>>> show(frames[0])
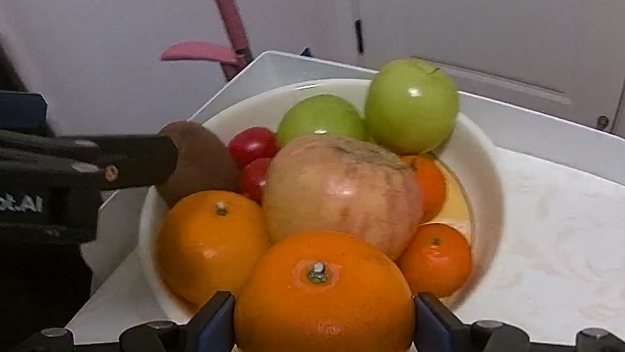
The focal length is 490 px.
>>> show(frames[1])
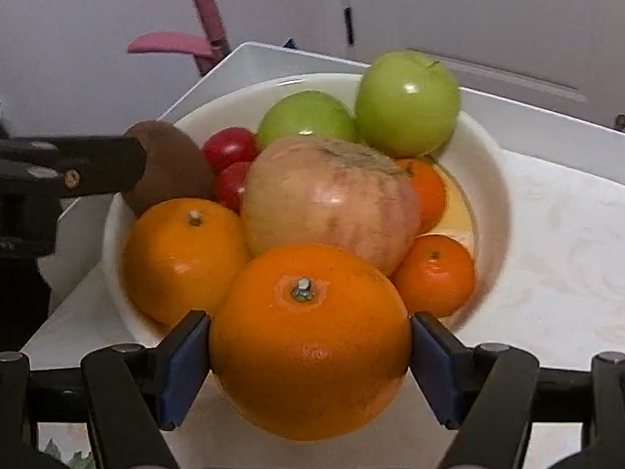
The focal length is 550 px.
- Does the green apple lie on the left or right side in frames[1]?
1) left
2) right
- 2
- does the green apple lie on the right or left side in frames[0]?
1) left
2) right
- 2
